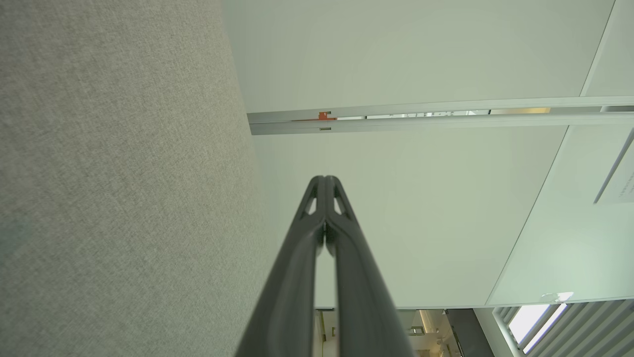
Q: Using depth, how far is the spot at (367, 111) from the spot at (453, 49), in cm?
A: 27.2 cm
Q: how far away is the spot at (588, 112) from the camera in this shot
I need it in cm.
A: 71.9 cm
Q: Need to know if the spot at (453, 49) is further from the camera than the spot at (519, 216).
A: No
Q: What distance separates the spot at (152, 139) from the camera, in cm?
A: 19.1 cm
